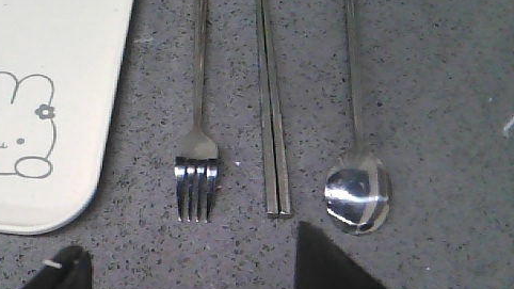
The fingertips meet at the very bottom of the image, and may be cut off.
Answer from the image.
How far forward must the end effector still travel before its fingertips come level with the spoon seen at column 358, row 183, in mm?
~176 millimeters

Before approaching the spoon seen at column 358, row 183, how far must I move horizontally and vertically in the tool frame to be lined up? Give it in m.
right: 0.094 meters, down: 0.060 meters

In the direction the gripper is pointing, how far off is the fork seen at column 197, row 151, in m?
~0.185 meters

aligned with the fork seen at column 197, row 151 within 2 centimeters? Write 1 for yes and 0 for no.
0

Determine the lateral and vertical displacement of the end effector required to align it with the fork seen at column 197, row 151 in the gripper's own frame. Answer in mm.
right: 2 millimeters, down: 45 millimeters

